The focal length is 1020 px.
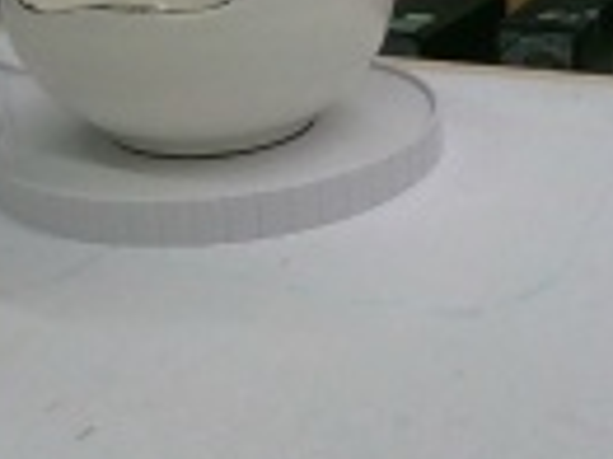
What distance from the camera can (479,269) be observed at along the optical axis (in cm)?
28.7

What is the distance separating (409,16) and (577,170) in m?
1.51

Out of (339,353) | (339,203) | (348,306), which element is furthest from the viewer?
(339,203)

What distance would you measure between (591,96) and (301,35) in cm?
15.9

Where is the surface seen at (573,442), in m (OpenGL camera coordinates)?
(0.056, -0.044, -0.214)

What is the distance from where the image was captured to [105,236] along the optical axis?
1.041 ft

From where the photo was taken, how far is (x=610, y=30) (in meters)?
1.88

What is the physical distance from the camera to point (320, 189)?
1.042ft

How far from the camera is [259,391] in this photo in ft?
0.79

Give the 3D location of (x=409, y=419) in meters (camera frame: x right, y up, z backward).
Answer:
(0.023, -0.042, -0.226)

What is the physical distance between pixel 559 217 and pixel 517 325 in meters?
0.07

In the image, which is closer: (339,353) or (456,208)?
(339,353)

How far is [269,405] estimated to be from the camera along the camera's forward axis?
23.5cm

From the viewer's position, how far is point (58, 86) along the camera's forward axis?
12.88 inches

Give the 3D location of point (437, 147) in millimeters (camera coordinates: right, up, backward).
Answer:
(47, 29, -361)

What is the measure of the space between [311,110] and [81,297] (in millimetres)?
101

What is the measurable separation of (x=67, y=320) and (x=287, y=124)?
0.10 m

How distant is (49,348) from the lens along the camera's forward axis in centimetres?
26.3

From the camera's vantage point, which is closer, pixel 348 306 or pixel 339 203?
pixel 348 306

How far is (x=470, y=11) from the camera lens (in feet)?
5.99

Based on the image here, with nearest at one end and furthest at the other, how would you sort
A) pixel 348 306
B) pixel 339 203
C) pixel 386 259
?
pixel 348 306, pixel 386 259, pixel 339 203

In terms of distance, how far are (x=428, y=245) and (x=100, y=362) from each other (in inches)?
4.03

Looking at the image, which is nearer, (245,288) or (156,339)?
(156,339)
